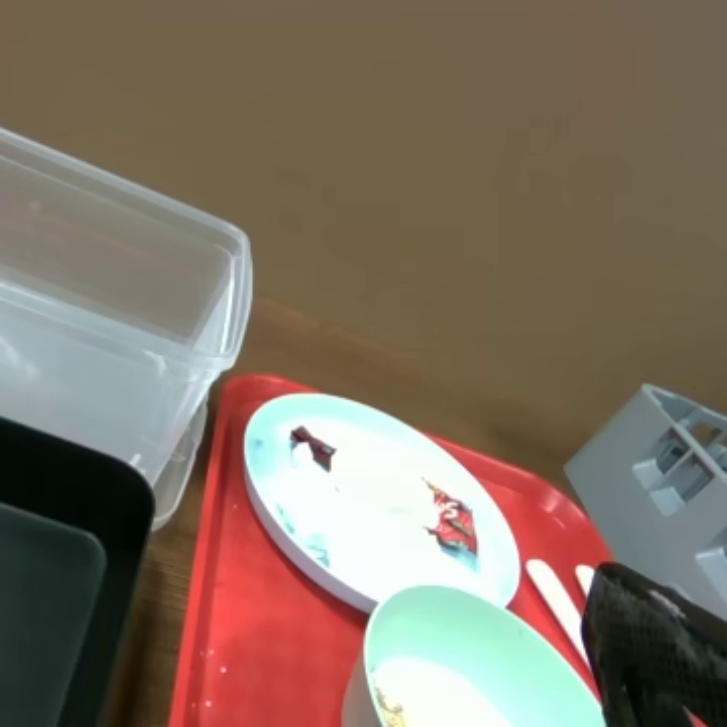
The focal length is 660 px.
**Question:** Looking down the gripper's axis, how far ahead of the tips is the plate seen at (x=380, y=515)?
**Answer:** 24.4 centimetres

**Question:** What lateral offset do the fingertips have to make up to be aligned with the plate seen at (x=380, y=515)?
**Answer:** right by 6.5 centimetres

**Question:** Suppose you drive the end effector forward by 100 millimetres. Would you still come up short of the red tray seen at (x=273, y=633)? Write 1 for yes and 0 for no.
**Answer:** 1

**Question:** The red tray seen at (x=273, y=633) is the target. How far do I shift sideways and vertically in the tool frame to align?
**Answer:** right by 0.1 centimetres, then down by 17.4 centimetres

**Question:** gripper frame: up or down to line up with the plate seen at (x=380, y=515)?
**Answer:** down

